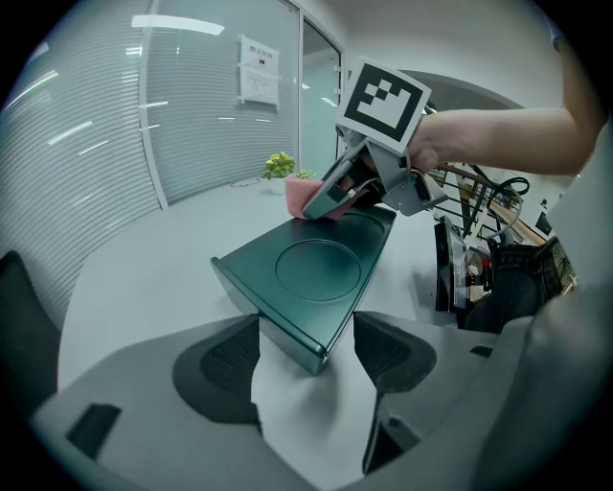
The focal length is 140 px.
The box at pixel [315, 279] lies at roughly 10.6 cm from the camera.
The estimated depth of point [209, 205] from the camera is 46.9 cm.
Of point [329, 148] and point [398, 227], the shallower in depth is point [398, 227].
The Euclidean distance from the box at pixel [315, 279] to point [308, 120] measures 163.1 cm.
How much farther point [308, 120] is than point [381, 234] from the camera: 101.8 cm.
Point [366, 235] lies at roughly 13.9 cm from the camera.
